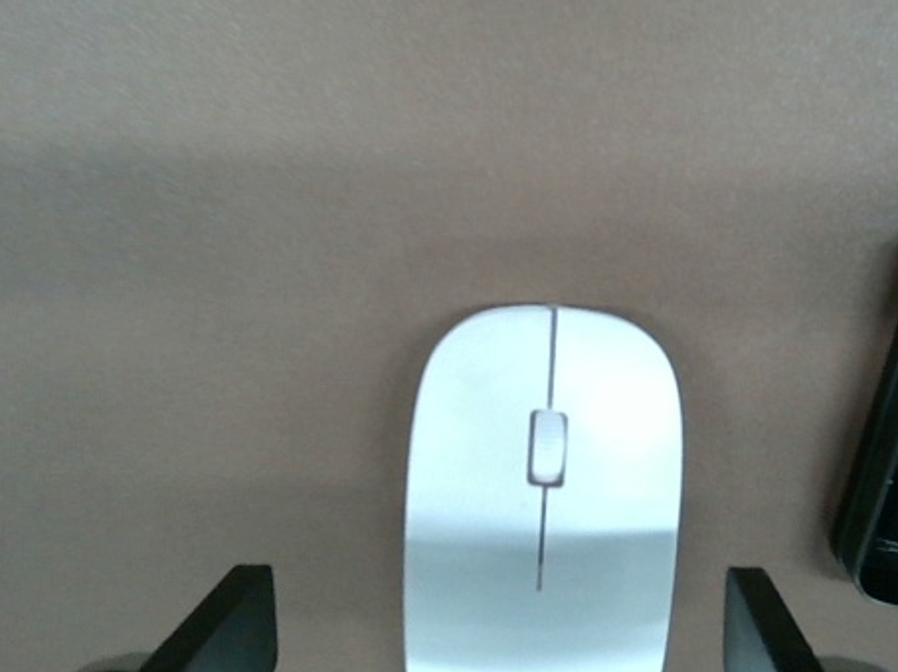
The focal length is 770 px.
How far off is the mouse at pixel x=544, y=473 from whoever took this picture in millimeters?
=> 154
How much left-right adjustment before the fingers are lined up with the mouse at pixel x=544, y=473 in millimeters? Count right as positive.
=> 10
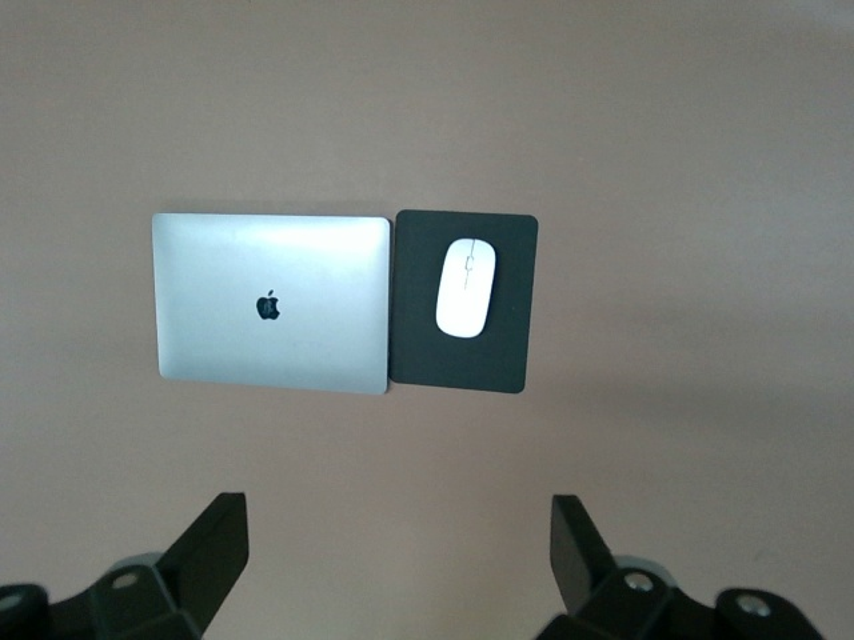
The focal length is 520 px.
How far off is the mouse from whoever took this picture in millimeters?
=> 587
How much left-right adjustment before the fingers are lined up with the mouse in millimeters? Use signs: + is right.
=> 54
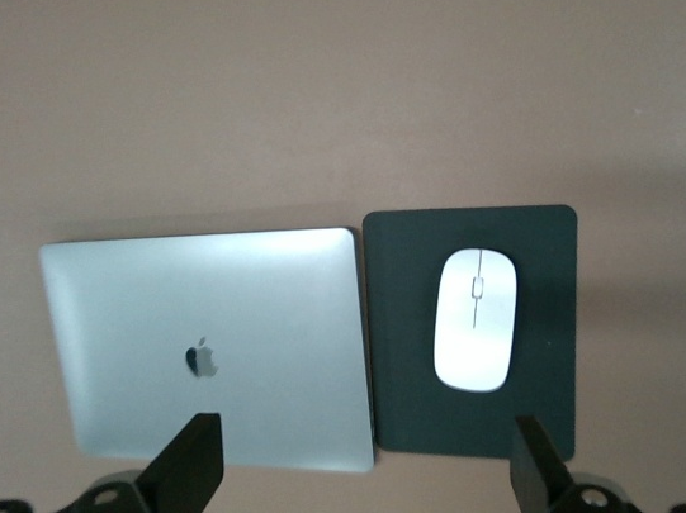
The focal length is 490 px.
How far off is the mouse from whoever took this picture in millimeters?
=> 372
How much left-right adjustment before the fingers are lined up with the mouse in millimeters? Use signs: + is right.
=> 70
